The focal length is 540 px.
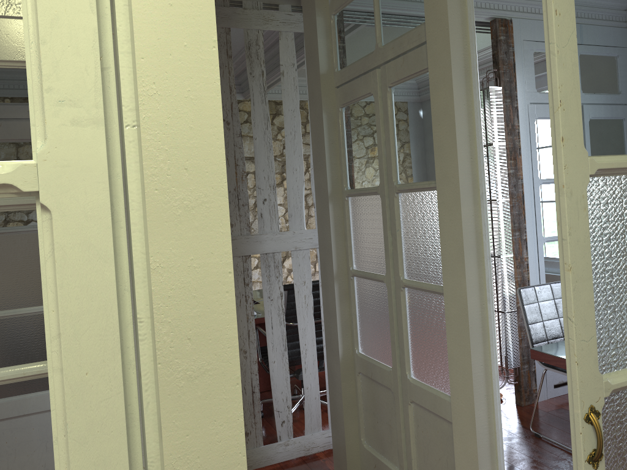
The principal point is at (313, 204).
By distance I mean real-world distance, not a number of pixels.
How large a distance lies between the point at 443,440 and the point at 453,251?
876 mm

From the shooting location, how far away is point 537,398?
340 centimetres

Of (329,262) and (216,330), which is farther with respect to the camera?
(329,262)

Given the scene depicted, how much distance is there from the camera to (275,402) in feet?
10.6

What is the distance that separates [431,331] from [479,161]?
2.57 feet

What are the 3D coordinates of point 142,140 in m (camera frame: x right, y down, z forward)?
(-0.20, -0.08, 0.64)

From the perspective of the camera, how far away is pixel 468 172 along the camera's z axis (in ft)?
6.36

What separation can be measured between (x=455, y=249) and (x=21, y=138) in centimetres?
218

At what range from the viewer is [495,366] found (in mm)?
1964

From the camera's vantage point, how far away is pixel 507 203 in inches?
151

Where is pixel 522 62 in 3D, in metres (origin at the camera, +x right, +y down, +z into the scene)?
(1.52, -1.04, 3.95)

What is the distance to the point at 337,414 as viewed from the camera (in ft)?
9.90

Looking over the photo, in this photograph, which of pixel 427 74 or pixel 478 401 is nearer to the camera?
pixel 478 401

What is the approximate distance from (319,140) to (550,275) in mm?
2201

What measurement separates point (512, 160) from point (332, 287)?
1.78 m

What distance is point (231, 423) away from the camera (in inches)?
26.5

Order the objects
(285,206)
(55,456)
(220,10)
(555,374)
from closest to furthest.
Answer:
(55,456) < (220,10) < (555,374) < (285,206)

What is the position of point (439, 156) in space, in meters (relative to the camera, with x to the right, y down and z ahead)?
(0.47, -0.18, 2.02)

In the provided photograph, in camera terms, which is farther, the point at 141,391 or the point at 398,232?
the point at 398,232

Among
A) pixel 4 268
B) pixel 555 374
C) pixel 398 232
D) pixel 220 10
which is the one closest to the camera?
pixel 398 232

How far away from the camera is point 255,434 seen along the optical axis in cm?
319

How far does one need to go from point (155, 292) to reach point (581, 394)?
828mm

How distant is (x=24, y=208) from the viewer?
4.58 feet
